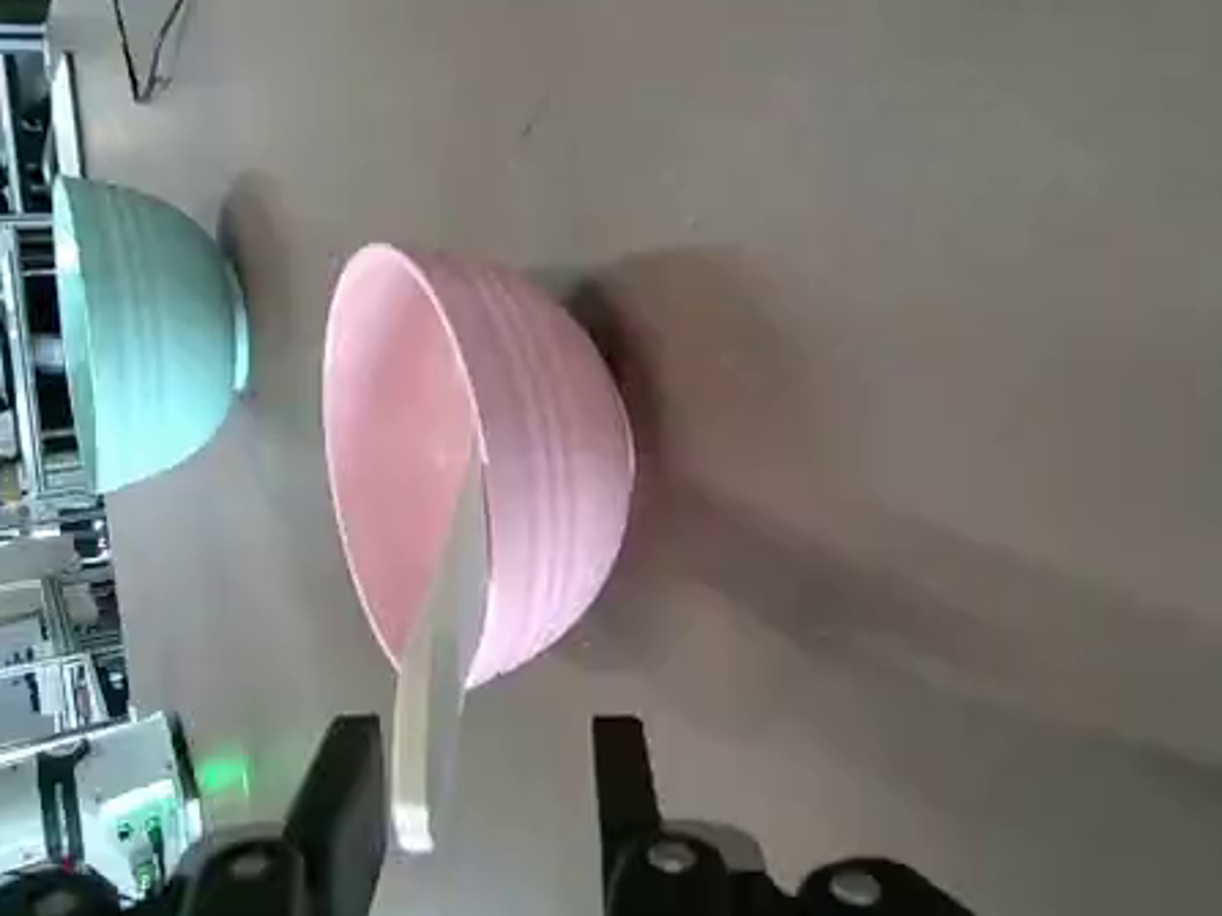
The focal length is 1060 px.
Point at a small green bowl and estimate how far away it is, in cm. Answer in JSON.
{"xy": [151, 307], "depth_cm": 59.2}
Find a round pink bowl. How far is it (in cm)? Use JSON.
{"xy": [425, 370], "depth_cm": 32.2}
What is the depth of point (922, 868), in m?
0.205
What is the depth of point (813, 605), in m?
0.224
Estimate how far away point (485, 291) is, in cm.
25.2
